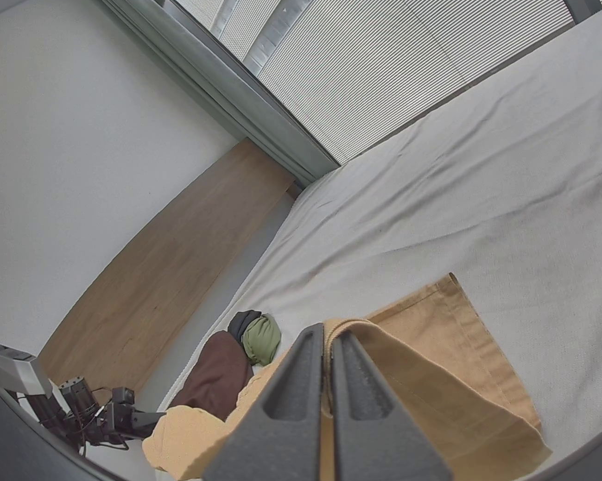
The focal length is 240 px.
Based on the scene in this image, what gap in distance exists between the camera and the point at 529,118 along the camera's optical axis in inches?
12.38

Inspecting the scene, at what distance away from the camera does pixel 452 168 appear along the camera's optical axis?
1.473ft

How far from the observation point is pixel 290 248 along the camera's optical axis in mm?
899

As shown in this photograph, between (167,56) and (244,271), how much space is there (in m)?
1.290

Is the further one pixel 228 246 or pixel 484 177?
pixel 228 246

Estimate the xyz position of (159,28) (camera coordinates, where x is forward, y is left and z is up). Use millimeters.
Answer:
(905, 829, 1112)

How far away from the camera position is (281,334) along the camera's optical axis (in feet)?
1.850

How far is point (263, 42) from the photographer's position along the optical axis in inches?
37.62

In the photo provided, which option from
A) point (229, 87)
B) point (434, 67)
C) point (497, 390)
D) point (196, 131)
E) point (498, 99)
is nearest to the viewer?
point (497, 390)

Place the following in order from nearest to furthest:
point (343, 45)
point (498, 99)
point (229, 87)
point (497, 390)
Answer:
point (497, 390) → point (498, 99) → point (343, 45) → point (229, 87)

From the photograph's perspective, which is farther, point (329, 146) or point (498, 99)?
point (329, 146)

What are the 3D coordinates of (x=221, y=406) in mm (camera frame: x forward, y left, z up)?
(478, 178, -370)

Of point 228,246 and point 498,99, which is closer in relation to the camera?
point 498,99

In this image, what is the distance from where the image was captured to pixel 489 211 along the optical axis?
0.307 m

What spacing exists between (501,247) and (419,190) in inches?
10.75

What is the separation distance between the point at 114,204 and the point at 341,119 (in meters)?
1.161

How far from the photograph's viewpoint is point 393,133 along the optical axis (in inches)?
39.52

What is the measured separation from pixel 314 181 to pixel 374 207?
0.797 meters

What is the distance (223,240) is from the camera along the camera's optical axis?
1119 millimetres

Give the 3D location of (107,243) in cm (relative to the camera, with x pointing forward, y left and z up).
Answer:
(88.9, 83.1, -4.1)

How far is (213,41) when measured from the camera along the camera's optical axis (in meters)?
1.033

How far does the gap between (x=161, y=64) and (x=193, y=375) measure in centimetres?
161.7

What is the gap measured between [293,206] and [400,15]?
41.83 inches
